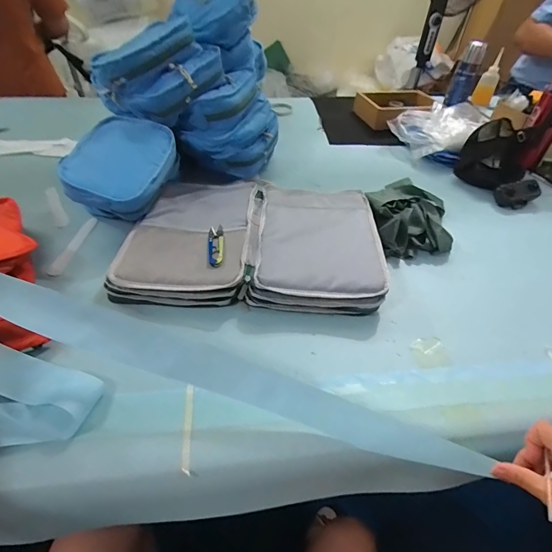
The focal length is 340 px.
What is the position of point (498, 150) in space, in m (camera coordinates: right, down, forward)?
(0.560, -0.317, 0.860)

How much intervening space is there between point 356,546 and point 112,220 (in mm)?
724

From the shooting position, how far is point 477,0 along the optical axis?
63.09 inches

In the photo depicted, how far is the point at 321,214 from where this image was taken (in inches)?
26.83

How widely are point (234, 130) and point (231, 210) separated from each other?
0.182 m

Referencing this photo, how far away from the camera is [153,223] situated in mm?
637

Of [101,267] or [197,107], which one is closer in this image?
[101,267]

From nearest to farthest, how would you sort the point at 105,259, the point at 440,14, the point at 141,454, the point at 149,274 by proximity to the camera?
the point at 141,454 < the point at 149,274 < the point at 105,259 < the point at 440,14

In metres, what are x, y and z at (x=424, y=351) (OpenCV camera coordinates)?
(0.230, 0.117, 0.530)

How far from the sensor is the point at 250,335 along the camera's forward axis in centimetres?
53.0

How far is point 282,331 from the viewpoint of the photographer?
1.792 feet

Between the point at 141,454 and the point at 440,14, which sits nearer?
the point at 141,454

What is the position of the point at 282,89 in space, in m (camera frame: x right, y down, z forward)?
(0.036, -1.088, 1.989)

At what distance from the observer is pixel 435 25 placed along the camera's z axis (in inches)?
61.25

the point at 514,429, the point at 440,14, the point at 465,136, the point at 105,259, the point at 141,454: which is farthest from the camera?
the point at 440,14

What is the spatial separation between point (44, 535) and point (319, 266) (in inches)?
20.55

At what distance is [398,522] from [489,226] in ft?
2.364

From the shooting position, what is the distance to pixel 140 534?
600mm

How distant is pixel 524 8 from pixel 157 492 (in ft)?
7.397

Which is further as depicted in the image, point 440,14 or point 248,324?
point 440,14

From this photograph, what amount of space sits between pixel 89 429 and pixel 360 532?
1.455ft

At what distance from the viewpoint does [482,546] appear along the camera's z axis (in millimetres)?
714

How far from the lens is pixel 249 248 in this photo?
0.603 m
